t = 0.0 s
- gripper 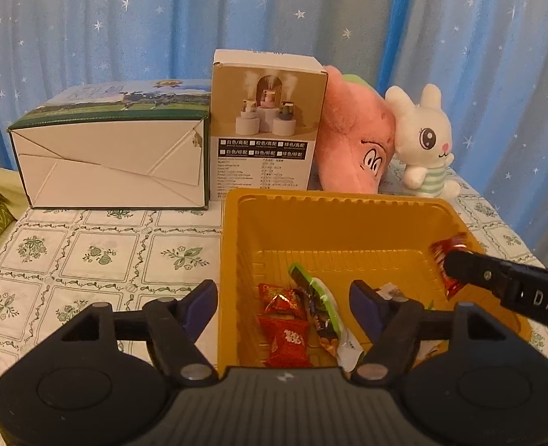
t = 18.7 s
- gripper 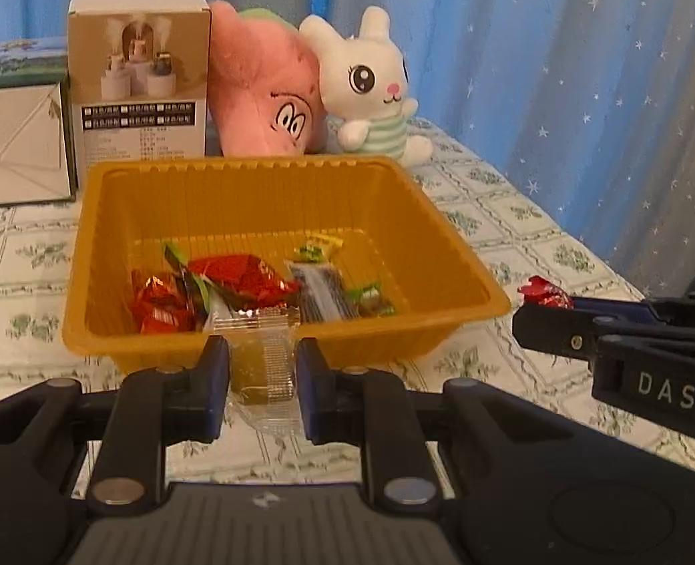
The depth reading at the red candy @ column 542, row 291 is 0.206 meters.
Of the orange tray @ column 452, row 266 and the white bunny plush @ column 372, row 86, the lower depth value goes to the orange tray.
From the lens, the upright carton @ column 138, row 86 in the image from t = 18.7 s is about 0.405 meters away.
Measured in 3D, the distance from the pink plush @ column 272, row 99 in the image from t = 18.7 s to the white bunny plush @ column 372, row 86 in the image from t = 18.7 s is 0.104 meters.
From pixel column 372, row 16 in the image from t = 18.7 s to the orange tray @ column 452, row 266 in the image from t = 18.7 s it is 0.325 meters.
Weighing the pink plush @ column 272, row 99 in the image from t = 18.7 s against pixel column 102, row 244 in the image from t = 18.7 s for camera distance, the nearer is pixel column 102, row 244 in the image from t = 18.7 s.
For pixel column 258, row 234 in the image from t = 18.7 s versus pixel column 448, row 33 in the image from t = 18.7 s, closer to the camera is pixel column 258, row 234 in the image from t = 18.7 s.
